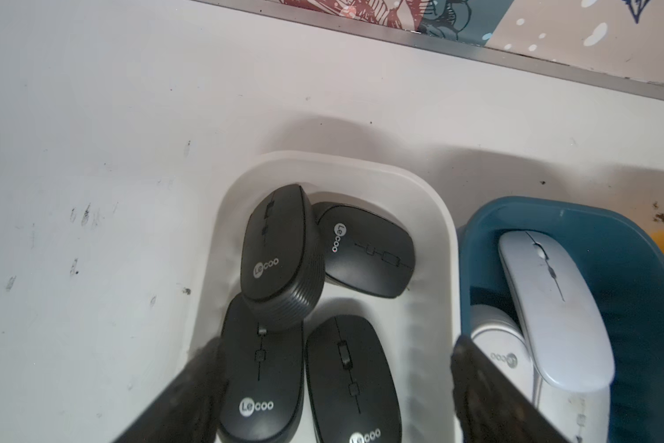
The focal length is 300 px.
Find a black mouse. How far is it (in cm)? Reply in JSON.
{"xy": [349, 377], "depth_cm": 20.3}
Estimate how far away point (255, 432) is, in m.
0.184
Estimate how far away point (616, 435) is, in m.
0.230
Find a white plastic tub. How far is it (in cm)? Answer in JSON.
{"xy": [414, 320], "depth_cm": 22.9}
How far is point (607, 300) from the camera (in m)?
0.250
